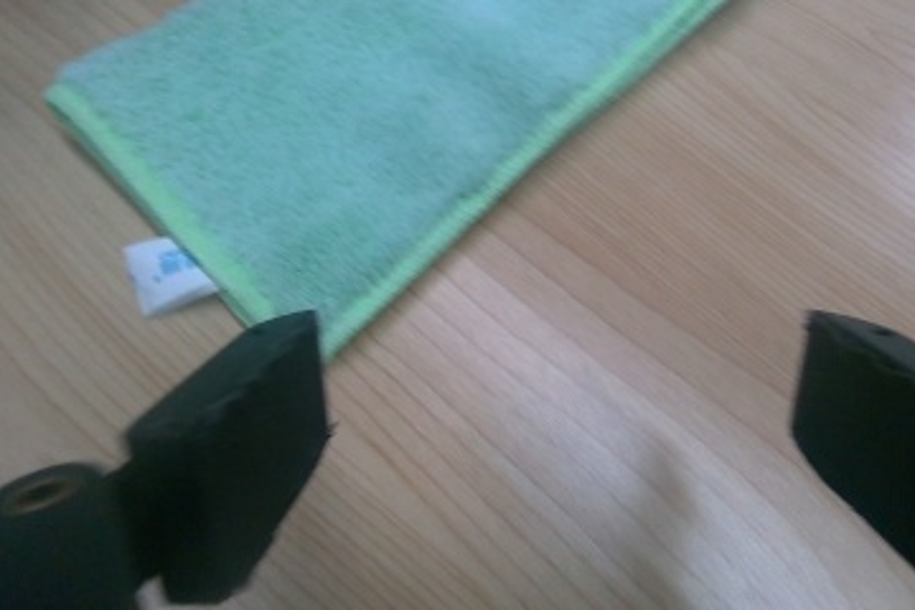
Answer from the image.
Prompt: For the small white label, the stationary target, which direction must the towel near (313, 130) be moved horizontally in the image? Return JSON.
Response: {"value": "left"}

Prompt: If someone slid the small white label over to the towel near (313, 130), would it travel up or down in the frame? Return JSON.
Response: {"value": "up"}

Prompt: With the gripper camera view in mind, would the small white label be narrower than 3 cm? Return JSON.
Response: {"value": true}

